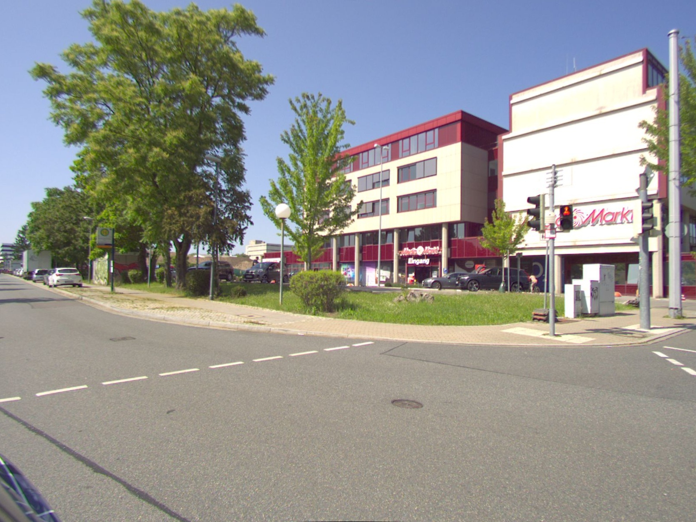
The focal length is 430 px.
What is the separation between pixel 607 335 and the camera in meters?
9.43

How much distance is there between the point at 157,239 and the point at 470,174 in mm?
34832

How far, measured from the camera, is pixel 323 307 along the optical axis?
526 inches

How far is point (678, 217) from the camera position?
13.9m

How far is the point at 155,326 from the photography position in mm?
11140

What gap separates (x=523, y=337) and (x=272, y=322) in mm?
6147

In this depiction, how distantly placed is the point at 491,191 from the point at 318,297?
131 ft

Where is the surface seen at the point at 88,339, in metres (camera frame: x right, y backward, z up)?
(-5.38, -9.09, -1.58)

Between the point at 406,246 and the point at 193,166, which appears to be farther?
the point at 406,246

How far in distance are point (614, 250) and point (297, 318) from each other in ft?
104

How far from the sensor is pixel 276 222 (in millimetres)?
16668

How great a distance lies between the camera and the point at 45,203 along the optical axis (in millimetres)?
56014

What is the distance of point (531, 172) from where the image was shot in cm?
3972

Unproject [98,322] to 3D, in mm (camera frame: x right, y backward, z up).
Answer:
(-6646, -11697, -1604)

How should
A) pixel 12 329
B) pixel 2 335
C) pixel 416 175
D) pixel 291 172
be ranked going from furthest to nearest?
pixel 416 175 > pixel 291 172 > pixel 12 329 > pixel 2 335

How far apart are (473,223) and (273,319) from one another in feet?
128

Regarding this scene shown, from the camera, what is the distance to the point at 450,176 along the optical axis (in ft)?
152

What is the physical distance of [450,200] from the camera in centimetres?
4639

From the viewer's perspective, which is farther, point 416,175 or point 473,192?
point 416,175

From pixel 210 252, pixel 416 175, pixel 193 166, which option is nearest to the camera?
pixel 210 252

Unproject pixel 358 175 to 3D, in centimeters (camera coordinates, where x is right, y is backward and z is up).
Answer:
(144, -5857, 1120)

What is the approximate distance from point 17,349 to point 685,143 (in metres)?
19.8

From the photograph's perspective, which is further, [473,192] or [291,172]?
[473,192]
